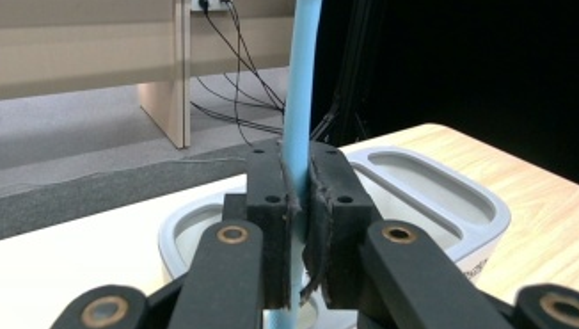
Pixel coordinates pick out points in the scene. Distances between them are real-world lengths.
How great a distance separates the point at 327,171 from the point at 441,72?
1216mm

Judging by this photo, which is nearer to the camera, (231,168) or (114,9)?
(114,9)

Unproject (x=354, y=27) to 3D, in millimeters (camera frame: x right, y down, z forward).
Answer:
(212, -452, 1271)

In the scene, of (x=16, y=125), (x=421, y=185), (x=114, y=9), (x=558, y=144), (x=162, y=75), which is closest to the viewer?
(x=421, y=185)

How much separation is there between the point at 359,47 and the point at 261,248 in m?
1.301

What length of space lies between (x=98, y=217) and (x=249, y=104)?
181.1cm

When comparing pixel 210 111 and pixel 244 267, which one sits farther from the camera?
pixel 210 111

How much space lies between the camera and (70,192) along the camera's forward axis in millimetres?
1349

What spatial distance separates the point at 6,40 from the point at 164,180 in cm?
69.9

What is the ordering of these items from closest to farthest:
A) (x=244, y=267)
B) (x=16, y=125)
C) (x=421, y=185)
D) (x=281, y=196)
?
1. (x=244, y=267)
2. (x=281, y=196)
3. (x=421, y=185)
4. (x=16, y=125)

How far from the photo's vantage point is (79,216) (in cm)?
125.4

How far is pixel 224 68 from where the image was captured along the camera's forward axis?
1.623 meters

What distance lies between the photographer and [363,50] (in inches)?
50.97

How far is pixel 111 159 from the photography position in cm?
156.3

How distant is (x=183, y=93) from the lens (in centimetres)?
156.8

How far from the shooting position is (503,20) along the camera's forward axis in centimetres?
103.3

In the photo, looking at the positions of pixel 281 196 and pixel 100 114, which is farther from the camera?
pixel 100 114

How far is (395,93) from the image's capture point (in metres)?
1.329

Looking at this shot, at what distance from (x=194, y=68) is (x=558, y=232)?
1408 millimetres

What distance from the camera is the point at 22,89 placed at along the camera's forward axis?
3.977 feet

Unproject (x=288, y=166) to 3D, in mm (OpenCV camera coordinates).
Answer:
(0, 0, 99)

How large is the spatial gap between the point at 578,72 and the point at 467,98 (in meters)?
0.265

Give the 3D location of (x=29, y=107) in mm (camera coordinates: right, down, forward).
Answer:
(-1345, -292, 1876)
